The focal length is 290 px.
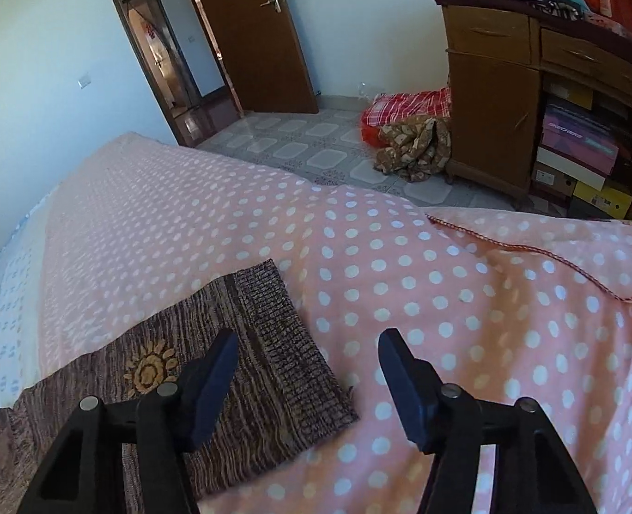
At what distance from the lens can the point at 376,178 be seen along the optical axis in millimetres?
1237

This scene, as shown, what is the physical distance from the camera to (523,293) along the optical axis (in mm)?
136

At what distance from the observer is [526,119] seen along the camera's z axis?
2.121 feet

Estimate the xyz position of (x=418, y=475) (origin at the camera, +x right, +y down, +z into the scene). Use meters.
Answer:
(0.050, 0.103, 0.098)

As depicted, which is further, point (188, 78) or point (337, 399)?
point (188, 78)

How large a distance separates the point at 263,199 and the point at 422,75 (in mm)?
1533

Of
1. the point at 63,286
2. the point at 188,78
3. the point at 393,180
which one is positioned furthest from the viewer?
the point at 188,78

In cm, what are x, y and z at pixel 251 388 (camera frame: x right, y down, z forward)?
(-3.8, 7.8, 15.2)

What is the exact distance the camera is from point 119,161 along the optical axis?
0.600 metres

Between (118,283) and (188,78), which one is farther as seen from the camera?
(188,78)

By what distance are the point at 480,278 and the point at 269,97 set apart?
243.4 cm

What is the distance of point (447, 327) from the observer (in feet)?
0.501

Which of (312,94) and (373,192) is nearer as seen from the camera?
(373,192)

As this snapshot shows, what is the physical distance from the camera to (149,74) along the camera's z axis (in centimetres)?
154.1

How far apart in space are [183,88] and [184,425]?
4024mm

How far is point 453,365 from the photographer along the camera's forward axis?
0.137 meters

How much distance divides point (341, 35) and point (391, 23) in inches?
14.99

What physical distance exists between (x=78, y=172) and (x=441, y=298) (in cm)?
119.6

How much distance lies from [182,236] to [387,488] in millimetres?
287

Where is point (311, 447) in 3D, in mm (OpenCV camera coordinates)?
(-2, 99, 124)

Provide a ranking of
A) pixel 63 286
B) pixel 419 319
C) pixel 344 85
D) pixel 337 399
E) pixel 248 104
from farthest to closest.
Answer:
pixel 248 104, pixel 344 85, pixel 63 286, pixel 419 319, pixel 337 399

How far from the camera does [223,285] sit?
0.693 ft

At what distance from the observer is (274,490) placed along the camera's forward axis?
0.111 m
